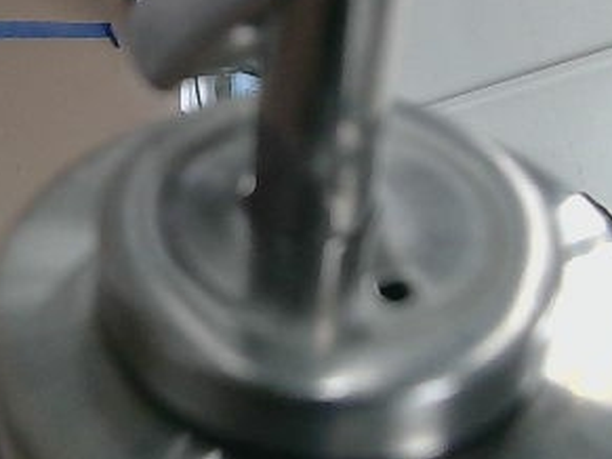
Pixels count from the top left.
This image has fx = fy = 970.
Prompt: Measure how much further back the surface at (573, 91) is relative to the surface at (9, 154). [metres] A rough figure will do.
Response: 1.93

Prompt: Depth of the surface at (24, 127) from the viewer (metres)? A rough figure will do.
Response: 0.52

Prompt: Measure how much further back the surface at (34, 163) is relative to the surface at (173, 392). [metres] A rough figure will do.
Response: 0.42

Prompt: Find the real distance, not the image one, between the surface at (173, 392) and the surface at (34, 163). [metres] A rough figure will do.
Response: 0.44

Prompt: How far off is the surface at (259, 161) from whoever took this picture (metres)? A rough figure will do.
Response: 0.11

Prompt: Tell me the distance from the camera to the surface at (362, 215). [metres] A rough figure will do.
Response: 0.11

